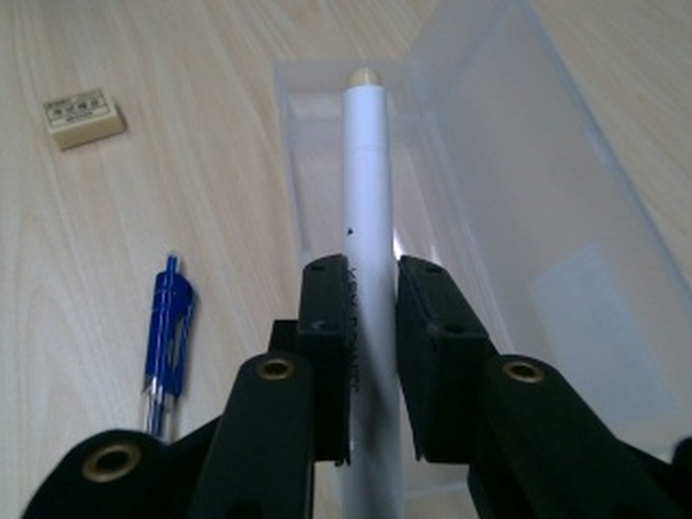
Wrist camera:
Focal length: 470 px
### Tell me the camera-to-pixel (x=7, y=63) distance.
9.6 in

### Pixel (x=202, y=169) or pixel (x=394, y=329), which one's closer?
pixel (x=394, y=329)

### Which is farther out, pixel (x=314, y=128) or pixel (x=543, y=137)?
pixel (x=314, y=128)

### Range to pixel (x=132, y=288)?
7.7 in

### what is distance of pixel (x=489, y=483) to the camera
2.6 in

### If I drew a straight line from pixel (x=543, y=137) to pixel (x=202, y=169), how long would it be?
6.0 in

